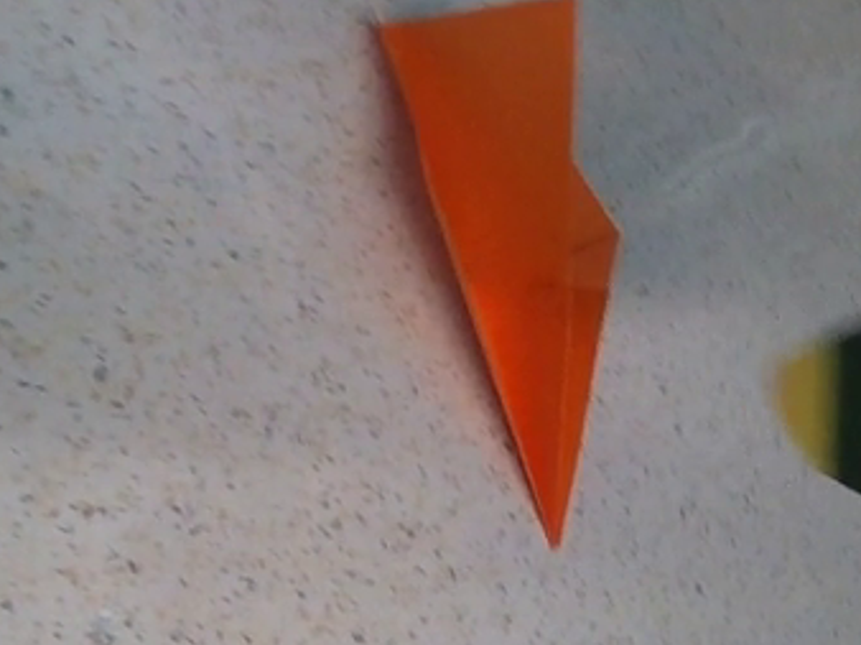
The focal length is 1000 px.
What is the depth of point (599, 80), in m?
0.451
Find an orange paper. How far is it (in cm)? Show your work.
Position in the image: (487, 75)
Opposite edges: (476, 12), (569, 500)
Apparent span = sqrt((569 - 476)**2 + (500 - 12)**2) = 497 px
True span ~ 17.6 cm
Depth = focal length * true span / apparent span = 1000 * 17.6 / 497 = 35.4 cm
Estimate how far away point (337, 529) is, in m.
0.309
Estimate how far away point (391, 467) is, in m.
0.327
